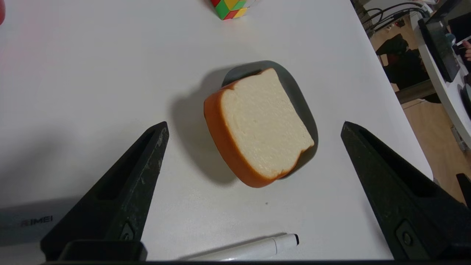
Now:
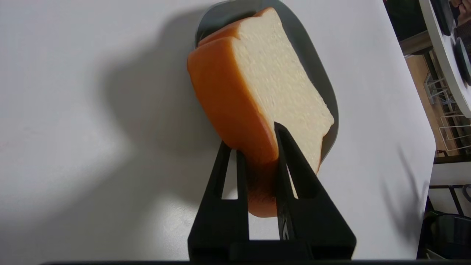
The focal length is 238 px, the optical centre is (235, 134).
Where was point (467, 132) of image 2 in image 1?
out of view
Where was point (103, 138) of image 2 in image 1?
hidden
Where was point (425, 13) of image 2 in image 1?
[426, 62]
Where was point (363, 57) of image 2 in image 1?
[351, 95]
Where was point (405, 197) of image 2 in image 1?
hidden
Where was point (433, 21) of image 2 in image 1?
[433, 69]
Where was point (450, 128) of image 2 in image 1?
out of view
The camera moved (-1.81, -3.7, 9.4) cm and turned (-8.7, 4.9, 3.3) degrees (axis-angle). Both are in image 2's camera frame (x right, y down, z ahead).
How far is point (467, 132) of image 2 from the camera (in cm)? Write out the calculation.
In image 1: out of view, so can't triangulate
Depth by eye ≈ 352.6 cm
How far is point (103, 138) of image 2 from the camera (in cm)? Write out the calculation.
In image 1: hidden, so can't triangulate
Depth by eye ≈ 11.4 cm
